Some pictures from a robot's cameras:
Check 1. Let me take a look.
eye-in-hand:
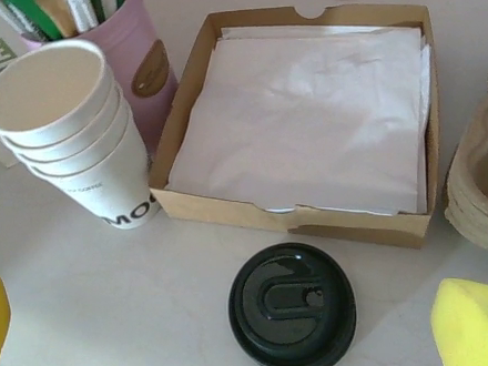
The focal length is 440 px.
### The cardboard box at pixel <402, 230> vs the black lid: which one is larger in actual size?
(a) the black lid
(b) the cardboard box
b

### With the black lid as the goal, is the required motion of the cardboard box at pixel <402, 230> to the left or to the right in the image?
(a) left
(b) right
a

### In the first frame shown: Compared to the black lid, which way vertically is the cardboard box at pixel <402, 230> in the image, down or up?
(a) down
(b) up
b

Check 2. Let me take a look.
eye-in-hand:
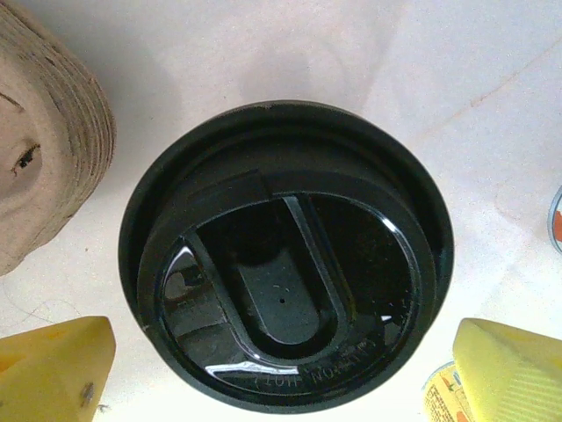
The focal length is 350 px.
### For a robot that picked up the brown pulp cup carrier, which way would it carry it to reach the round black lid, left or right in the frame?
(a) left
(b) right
b

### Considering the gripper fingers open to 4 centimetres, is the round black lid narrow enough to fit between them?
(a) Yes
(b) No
b

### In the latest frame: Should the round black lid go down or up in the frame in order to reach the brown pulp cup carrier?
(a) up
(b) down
a

